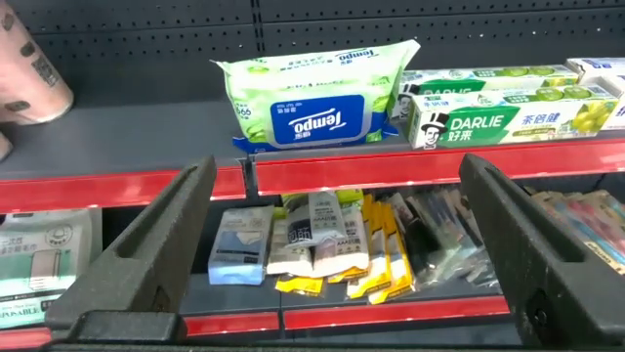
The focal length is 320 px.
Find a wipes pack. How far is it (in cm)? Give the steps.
Position in the image: (312, 98)
Edge pixels: (317, 53), (327, 145)
Size in the image = sqrt((327 - 317)**2 + (145 - 53)**2) = 93 px
True size ~ 10.3 cm
Distance = focal length * true size / size in the image = 320 * 10.3 / 93 = 35.4 cm
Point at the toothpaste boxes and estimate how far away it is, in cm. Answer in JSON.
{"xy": [508, 111], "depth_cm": 34.8}
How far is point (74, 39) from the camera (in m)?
0.532
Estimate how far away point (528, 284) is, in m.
0.084
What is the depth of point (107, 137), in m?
0.414
